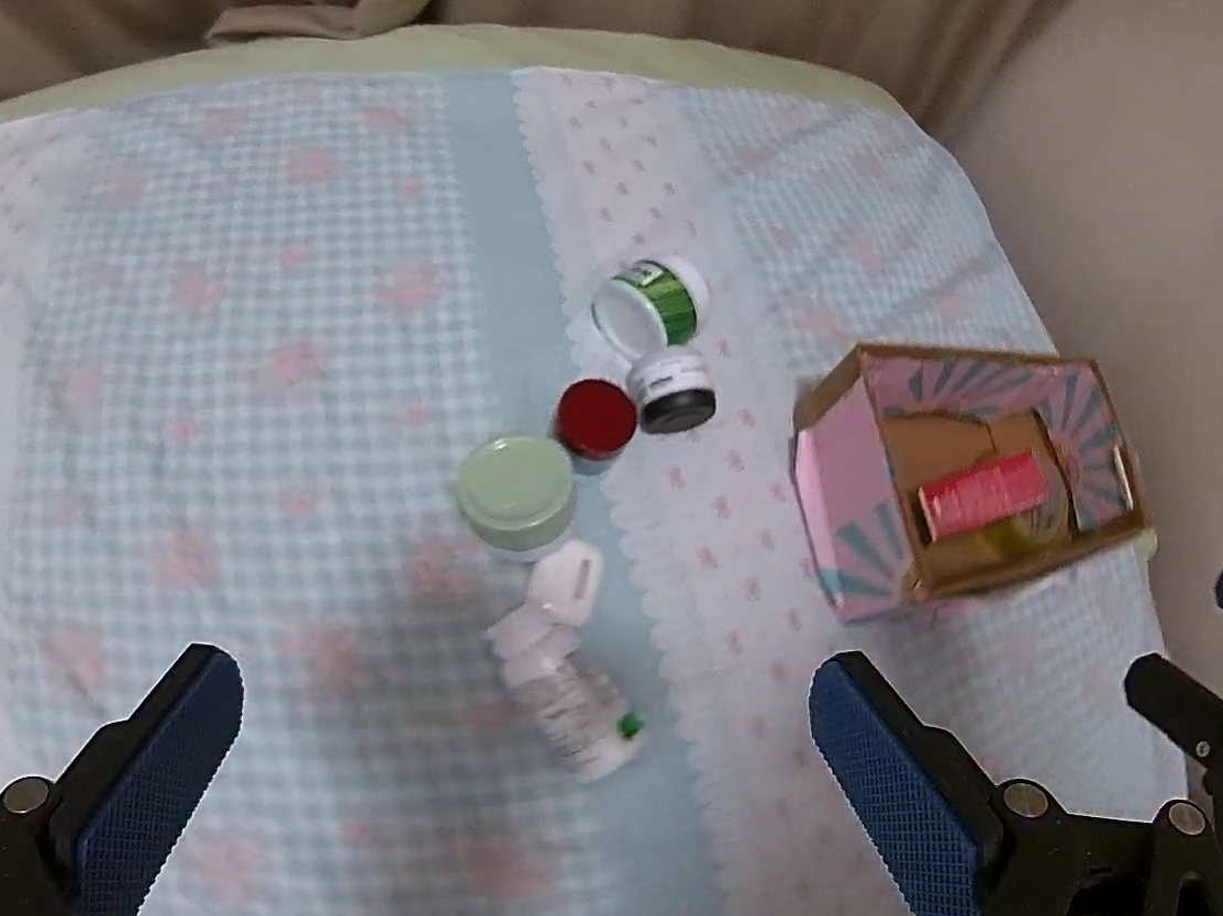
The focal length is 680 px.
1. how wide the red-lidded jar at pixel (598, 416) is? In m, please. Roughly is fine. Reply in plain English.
The real-world width of the red-lidded jar at pixel (598, 416) is close to 0.05 metres.
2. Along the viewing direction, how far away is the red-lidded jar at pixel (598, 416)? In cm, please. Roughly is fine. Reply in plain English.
The red-lidded jar at pixel (598, 416) sits 42 centimetres from the camera.
